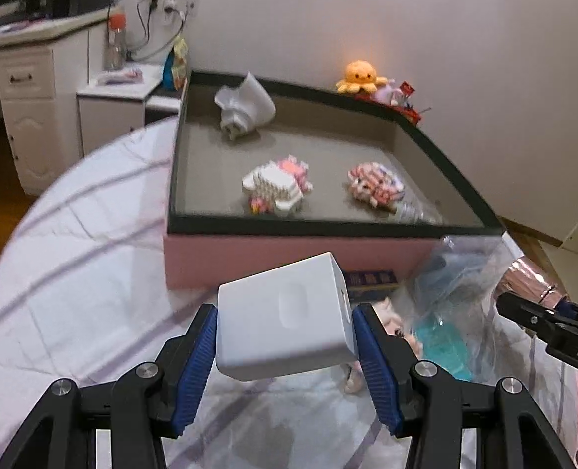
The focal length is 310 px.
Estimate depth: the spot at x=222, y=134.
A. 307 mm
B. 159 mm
A. 307 mm
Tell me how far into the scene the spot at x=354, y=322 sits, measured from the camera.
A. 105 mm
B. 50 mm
A. 105 mm
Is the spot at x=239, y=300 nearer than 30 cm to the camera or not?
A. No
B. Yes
B. Yes
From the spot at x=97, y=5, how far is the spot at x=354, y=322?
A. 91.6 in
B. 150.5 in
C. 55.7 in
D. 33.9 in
C. 55.7 in
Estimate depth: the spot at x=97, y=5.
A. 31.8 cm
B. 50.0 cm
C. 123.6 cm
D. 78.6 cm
D. 78.6 cm
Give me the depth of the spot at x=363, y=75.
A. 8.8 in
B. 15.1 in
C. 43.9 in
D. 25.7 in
C. 43.9 in
